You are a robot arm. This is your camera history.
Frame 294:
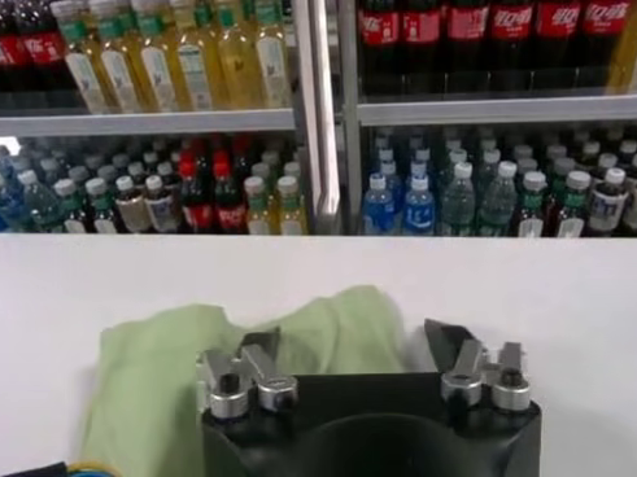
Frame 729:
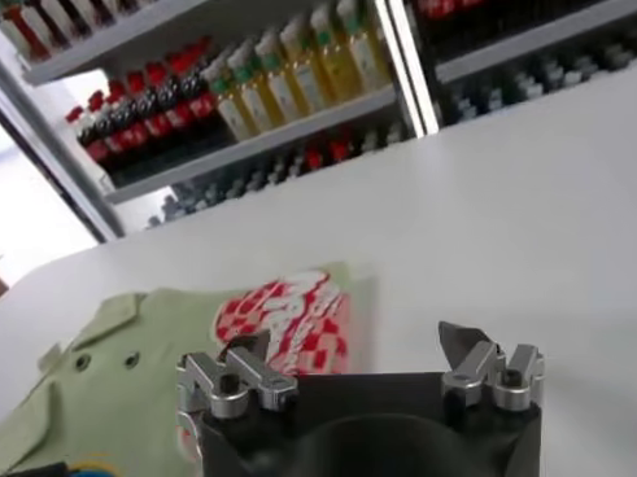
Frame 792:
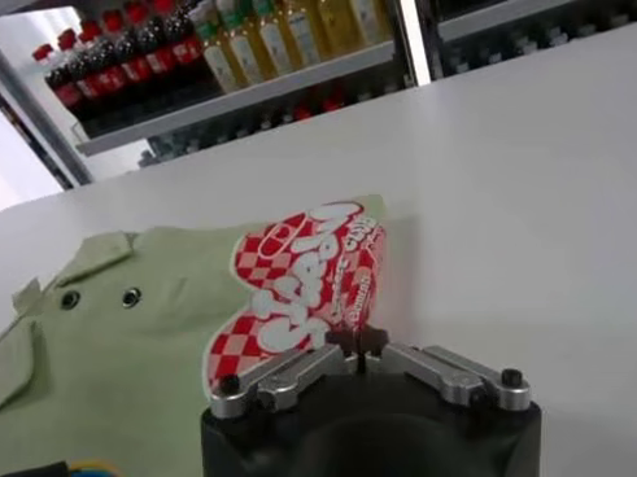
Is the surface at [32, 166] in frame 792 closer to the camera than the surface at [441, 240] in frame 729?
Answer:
No.
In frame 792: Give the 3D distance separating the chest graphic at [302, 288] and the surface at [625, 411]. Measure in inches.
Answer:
6.5 inches.
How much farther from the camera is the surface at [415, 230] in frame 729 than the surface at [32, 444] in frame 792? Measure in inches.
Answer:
4.4 inches.
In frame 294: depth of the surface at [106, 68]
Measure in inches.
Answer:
31.8 inches.
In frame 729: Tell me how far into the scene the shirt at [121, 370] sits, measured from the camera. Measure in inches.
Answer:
15.1 inches.
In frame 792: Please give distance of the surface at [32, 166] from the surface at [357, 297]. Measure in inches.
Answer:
93.1 inches.
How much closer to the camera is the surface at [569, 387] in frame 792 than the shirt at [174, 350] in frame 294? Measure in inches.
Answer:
1.9 inches.
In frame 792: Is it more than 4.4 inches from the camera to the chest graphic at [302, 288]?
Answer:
Yes.
